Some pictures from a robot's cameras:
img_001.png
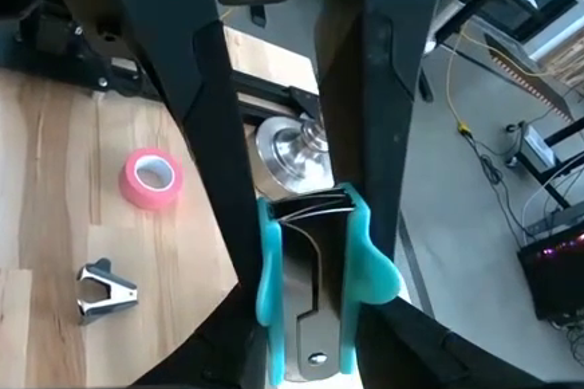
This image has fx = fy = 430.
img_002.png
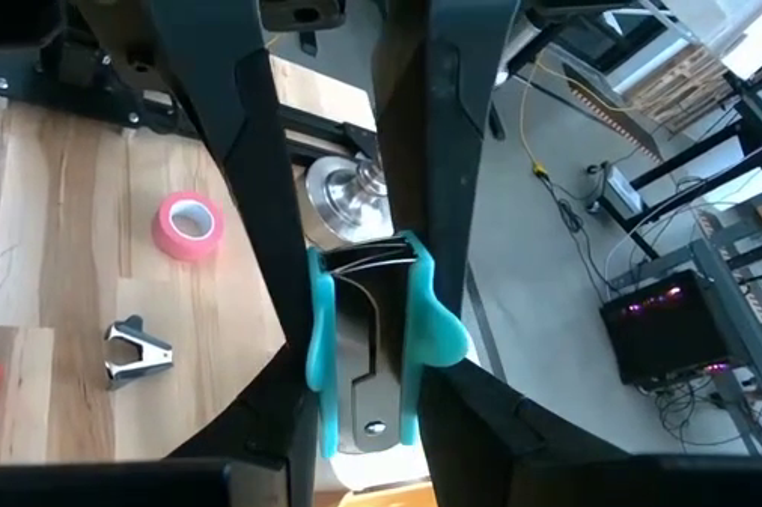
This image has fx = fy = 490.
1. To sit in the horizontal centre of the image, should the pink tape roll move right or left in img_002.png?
right
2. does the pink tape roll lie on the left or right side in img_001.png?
left
